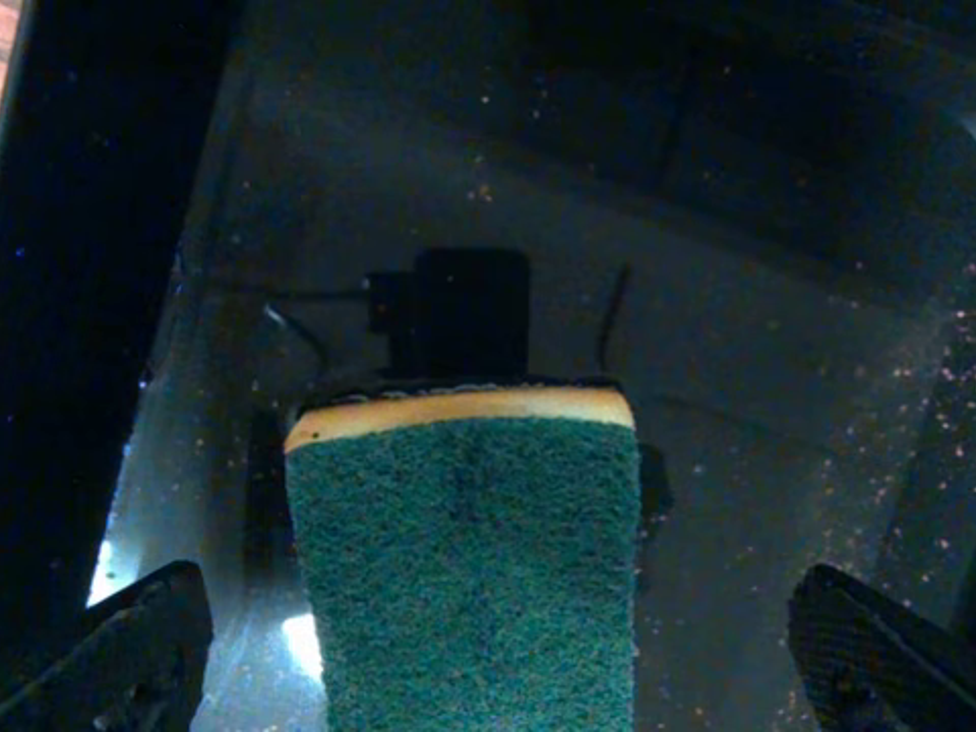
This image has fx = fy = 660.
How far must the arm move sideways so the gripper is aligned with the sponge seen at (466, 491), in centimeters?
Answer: left: 0.4
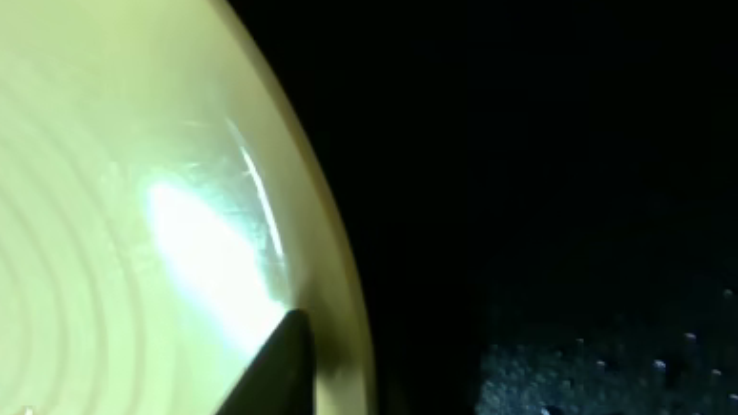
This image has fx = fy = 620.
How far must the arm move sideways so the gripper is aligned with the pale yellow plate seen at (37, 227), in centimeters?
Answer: left: 4.8
